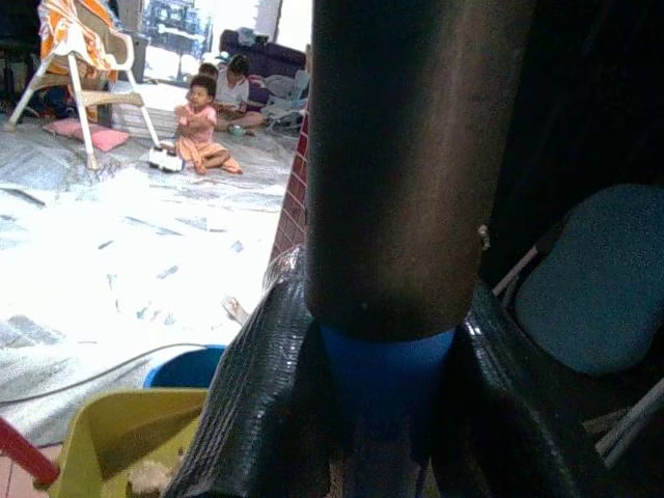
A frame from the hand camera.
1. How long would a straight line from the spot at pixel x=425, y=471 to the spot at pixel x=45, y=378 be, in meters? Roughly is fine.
About 1.22 m apart.
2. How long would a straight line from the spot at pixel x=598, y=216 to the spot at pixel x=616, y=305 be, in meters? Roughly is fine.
About 0.21 m apart.
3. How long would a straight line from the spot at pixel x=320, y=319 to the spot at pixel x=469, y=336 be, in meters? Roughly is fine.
About 0.02 m apart.
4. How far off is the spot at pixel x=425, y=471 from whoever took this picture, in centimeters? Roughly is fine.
The spot at pixel x=425, y=471 sits about 8 cm away.
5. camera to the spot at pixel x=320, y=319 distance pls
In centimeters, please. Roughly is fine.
Close to 6 cm.
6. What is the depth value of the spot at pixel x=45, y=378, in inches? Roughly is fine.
Roughly 40 in from the viewpoint.
